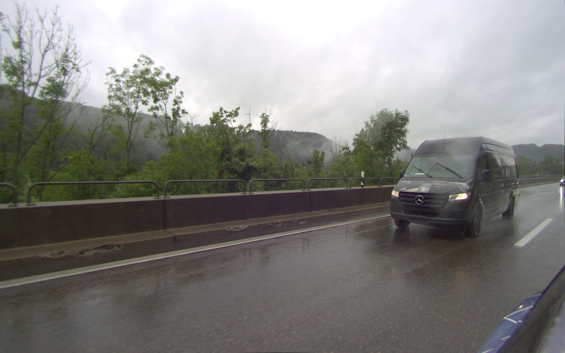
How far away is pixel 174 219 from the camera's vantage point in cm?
693

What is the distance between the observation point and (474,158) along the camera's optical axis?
824 cm

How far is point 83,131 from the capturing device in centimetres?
1422

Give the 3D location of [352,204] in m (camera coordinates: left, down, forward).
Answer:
(-2.98, 1.19, 11.73)

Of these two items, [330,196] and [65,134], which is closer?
[330,196]

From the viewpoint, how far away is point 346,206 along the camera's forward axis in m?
11.4

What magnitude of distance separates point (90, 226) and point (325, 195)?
23.9 feet

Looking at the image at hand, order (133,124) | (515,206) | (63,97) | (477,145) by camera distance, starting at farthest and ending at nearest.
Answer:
(133,124) > (63,97) > (515,206) > (477,145)

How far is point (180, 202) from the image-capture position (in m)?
7.04

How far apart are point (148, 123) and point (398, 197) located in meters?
18.8

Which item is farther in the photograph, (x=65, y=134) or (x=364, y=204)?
(x=65, y=134)

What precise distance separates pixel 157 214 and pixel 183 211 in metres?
0.61

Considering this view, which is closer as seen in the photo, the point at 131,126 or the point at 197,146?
the point at 197,146

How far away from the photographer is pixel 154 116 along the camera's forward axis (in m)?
20.2

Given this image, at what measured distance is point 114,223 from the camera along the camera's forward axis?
610 cm

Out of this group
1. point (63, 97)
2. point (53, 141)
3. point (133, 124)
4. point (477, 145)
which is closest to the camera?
point (477, 145)

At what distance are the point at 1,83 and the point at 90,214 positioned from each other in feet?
46.8

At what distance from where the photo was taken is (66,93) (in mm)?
15644

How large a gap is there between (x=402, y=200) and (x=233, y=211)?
4.51 metres

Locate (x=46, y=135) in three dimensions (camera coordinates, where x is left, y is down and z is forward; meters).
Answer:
(11.21, -1.76, 14.07)

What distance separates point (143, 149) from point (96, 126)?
17.1ft

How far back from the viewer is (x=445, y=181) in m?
7.19

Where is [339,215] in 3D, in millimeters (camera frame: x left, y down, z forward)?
(-2060, 1398, 9941)
